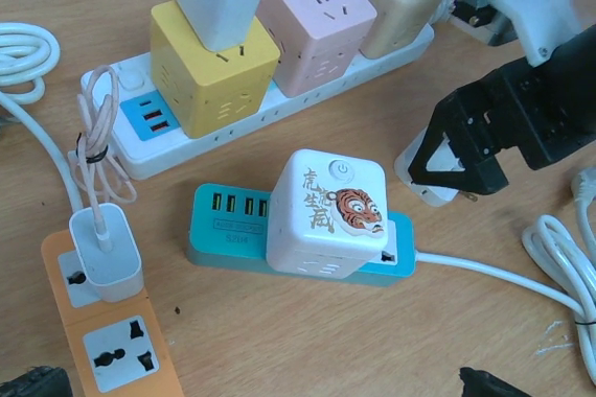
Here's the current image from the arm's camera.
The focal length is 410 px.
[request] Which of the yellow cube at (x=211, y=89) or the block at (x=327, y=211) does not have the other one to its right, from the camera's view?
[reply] The block
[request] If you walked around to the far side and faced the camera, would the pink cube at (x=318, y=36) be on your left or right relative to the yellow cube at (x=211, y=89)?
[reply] Left
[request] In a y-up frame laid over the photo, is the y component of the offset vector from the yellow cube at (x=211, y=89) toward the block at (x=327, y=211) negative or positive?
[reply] Negative
